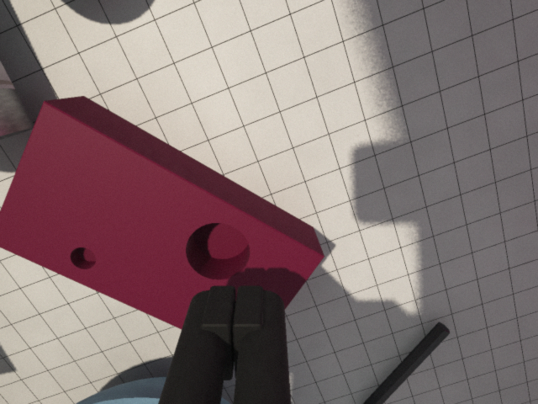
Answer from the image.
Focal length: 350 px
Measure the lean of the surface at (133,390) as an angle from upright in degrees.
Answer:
26
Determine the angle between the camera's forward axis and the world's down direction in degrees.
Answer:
20
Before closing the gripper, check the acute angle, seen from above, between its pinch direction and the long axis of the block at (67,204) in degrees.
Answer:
32
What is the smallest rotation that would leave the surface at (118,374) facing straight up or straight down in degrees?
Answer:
0
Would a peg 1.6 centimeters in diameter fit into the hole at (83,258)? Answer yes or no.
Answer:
No
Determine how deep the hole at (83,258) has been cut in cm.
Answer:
0.6
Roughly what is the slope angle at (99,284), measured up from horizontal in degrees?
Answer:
0
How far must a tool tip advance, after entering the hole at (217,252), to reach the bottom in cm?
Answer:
1.7
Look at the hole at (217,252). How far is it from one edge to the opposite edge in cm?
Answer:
2.6
